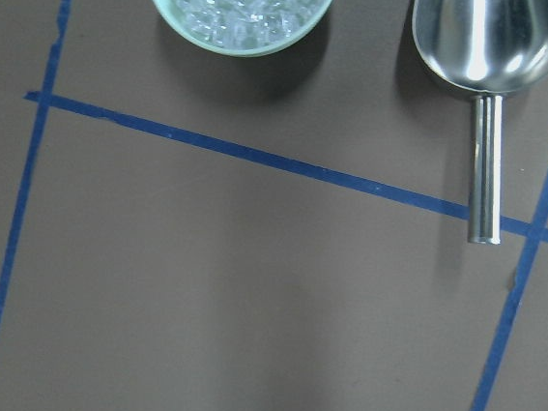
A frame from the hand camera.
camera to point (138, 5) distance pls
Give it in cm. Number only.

36.4

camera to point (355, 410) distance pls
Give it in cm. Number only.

34.8

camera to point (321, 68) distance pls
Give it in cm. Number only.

34.2

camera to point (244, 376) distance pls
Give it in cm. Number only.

36.1

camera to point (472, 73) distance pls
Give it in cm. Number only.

30.9

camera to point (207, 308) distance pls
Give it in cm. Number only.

36.4

